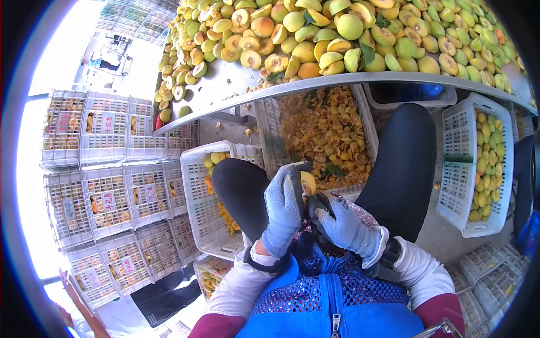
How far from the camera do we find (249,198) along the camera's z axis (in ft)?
1.468

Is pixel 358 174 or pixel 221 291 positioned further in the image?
pixel 358 174

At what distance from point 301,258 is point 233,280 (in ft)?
0.474

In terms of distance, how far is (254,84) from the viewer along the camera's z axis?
17.03 inches

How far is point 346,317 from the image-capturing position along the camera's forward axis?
0.477 feet

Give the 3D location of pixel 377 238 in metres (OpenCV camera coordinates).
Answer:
(0.162, 0.113, 0.245)

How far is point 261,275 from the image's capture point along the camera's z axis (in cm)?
28.1

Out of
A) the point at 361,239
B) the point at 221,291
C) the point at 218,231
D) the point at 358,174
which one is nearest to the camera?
the point at 361,239

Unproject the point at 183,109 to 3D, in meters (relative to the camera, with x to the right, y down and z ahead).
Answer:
(-0.366, -0.228, 0.533)

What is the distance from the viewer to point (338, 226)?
244 millimetres

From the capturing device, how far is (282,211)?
0.841ft

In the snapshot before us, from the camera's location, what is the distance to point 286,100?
0.711 meters

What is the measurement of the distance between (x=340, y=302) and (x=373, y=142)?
0.411 m

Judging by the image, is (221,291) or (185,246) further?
(185,246)

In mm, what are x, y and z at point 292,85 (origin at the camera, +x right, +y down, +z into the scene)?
(23, -188, 346)

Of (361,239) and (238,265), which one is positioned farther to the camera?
(238,265)

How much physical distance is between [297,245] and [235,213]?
0.203m

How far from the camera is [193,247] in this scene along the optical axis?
1.050 metres

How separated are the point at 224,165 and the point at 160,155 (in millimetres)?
658

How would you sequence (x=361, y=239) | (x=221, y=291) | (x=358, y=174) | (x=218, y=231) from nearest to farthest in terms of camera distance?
(x=361, y=239) → (x=221, y=291) → (x=358, y=174) → (x=218, y=231)

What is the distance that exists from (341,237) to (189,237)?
1145 mm

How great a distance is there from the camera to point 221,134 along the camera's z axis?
1.004m

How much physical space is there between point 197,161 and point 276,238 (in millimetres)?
763
